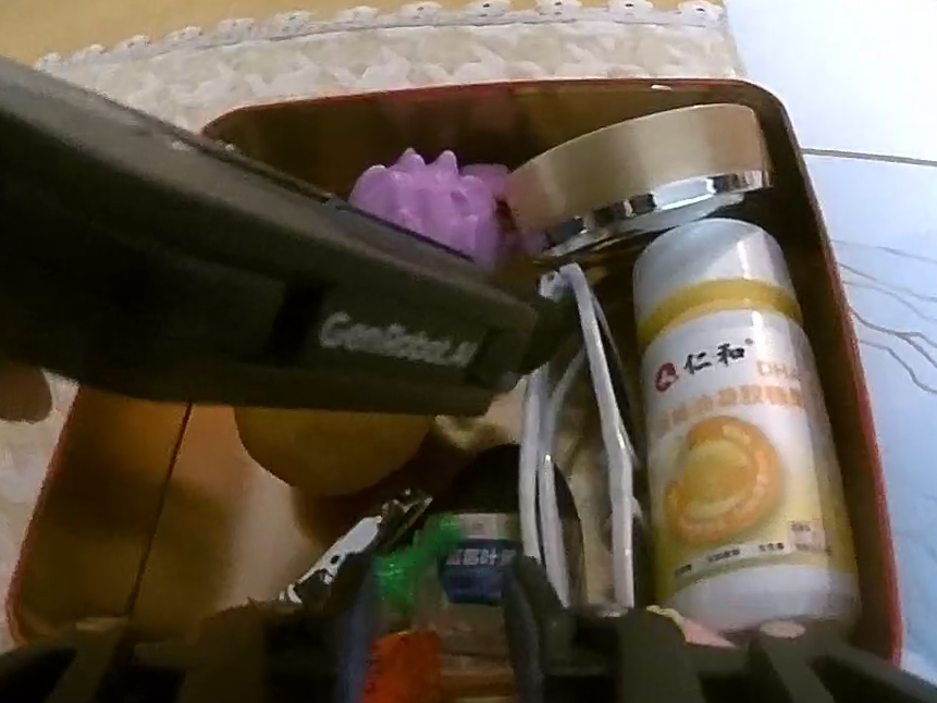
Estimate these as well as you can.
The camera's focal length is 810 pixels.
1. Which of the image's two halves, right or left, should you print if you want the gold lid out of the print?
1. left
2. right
1
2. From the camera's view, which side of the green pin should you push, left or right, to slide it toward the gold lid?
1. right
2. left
2
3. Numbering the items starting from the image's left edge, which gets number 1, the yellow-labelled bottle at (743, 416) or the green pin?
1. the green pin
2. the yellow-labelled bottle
1
